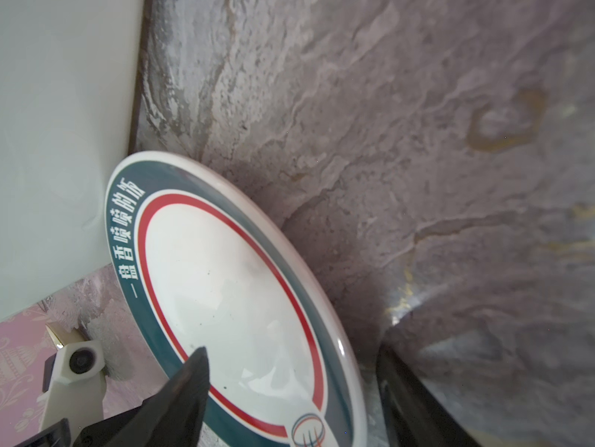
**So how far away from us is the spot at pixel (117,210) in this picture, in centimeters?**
Approximately 14.8 cm.

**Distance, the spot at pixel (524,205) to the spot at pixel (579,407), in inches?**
Approximately 2.1 in.

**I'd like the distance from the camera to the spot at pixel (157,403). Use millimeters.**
Approximately 67 mm.

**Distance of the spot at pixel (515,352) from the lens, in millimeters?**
Approximately 72 mm.

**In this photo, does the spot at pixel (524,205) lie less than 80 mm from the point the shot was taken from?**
Yes.

